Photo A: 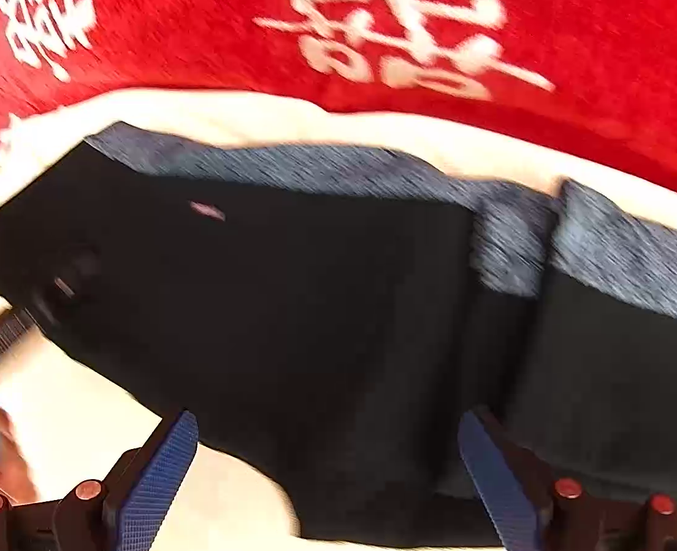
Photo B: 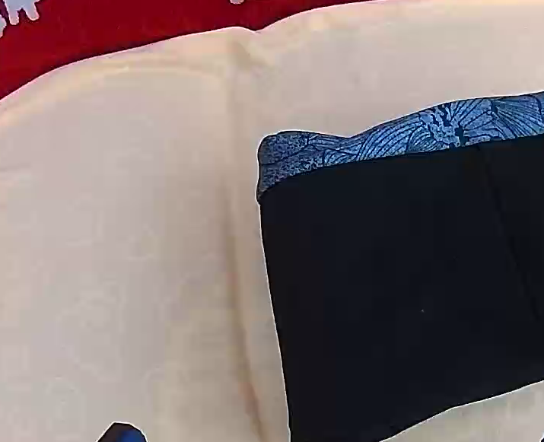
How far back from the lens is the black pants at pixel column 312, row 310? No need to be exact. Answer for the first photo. It's about 0.21 m away.
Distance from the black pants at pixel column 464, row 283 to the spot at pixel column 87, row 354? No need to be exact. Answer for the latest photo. approx 0.30 m
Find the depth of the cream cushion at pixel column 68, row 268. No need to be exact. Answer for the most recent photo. Around 0.40 m.
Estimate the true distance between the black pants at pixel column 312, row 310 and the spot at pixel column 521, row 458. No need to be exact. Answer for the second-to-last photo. It's about 0.15 m.
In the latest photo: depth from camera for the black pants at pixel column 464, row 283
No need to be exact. Its depth is about 0.26 m.
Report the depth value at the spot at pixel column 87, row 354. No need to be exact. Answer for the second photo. About 0.36 m from the camera.
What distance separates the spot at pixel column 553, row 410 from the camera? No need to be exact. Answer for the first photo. Depth: 0.14 m.
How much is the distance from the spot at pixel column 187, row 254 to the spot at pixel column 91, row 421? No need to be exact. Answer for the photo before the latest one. Roughly 0.17 m in a straight line.
